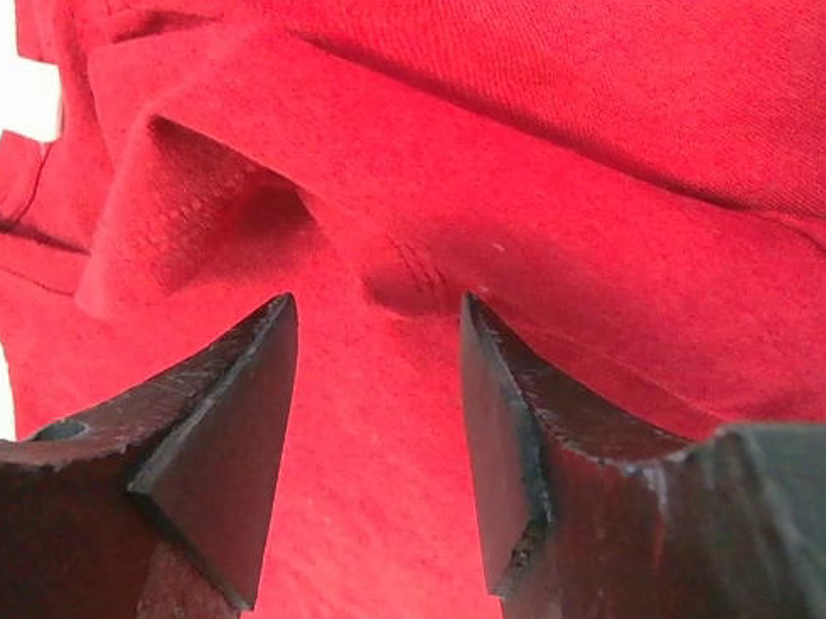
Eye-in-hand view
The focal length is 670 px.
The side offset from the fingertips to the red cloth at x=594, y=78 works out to 4.2 cm to the right.
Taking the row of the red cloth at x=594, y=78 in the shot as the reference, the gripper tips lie below it.
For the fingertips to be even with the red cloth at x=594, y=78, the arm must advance 2.2 cm.
